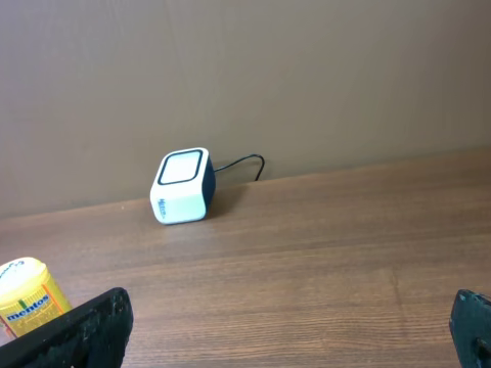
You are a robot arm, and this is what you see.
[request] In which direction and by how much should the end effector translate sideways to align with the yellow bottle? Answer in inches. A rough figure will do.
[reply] 10 in left.
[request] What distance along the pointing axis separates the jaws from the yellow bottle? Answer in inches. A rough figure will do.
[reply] 7 in.
